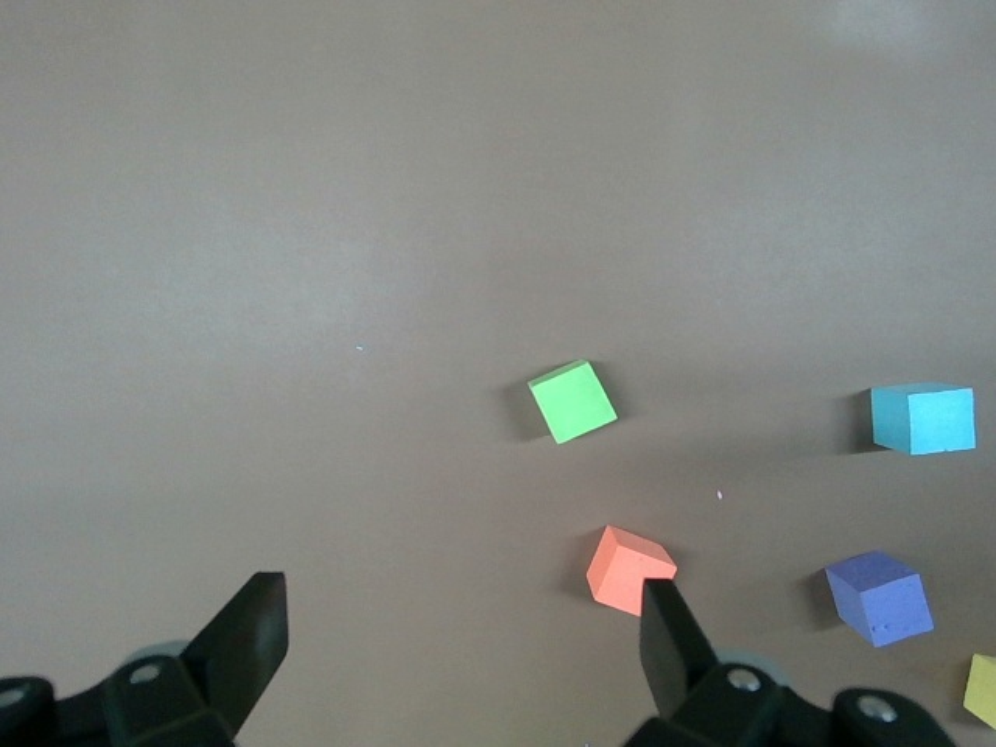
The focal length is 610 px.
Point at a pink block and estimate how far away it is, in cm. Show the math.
Location: (627, 559)
Endpoints: (617, 607), (645, 538)
Size in the image = √((645 − 617)² + (607 − 538)²) = 74 px
True size ≈ 7.5 cm
Depth = focal length × true size ÷ size in the image = 610 × 7.5 ÷ 74 = 61.8 cm
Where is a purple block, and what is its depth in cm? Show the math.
Location: (880, 598)
Endpoints: (837, 611), (922, 585)
Size in the image = √((922 − 837)² + (611 − 585)²) = 89 px
True size ≈ 8.4 cm
Depth = focal length × true size ÷ size in the image = 610 × 8.4 ÷ 89 = 57.6 cm
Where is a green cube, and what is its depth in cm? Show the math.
Location: (571, 400)
Endpoints: (558, 370), (587, 431)
Size in the image = √((587 − 558)² + (431 − 370)²) = 68 px
True size ≈ 6.4 cm
Depth = focal length × true size ÷ size in the image = 610 × 6.4 ÷ 68 = 57.4 cm
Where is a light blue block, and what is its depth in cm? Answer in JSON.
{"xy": [918, 419], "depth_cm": 56.2}
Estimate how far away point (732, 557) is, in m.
0.638
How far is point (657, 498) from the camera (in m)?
0.630
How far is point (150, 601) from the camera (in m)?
0.635
